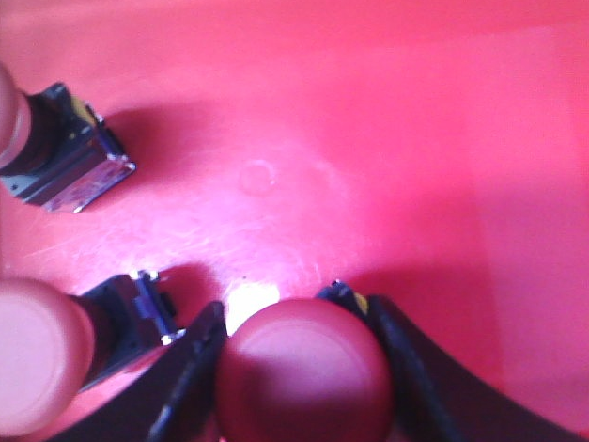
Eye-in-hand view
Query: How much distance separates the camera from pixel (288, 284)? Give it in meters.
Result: It's about 0.19 m away.
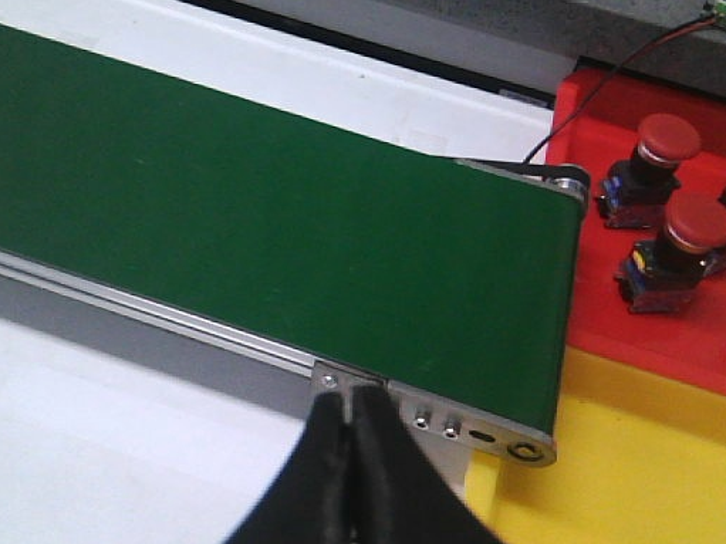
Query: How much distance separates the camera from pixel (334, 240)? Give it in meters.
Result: It's about 0.36 m away.
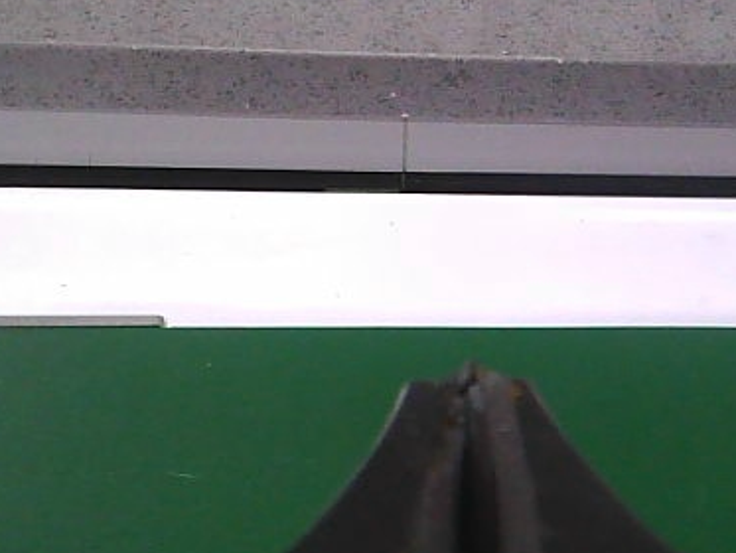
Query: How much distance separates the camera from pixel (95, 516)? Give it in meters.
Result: It's about 0.34 m away.
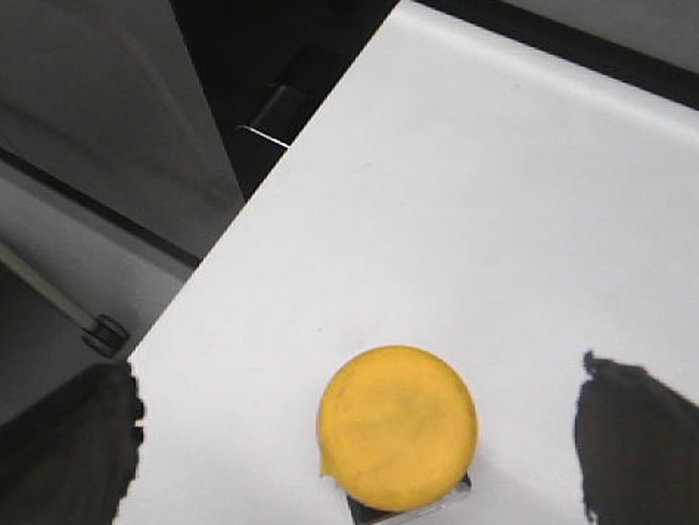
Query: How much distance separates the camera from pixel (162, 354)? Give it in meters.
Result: It's about 0.26 m away.
